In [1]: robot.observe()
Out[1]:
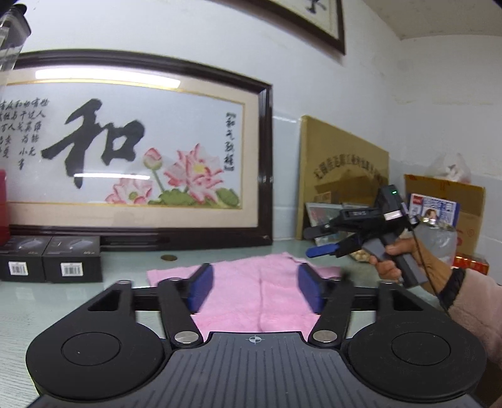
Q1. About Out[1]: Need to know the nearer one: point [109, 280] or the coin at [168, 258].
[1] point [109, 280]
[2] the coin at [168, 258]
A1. 1

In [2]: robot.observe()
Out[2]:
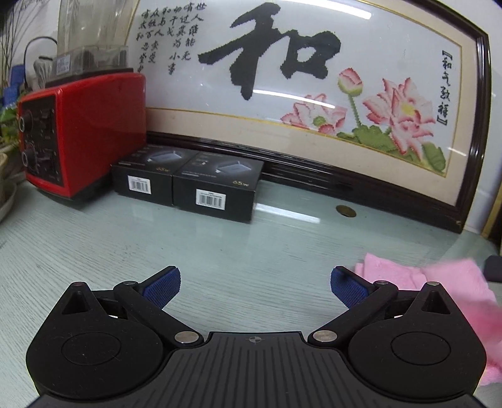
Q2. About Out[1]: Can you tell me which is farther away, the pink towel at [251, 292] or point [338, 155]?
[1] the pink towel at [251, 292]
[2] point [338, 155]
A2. 2

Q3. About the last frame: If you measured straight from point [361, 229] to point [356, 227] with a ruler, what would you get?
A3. 0.9 centimeters.

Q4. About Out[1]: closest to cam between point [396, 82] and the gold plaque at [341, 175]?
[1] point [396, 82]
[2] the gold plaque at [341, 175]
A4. 2

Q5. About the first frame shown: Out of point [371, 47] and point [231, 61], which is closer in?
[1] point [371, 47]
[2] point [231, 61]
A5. 2

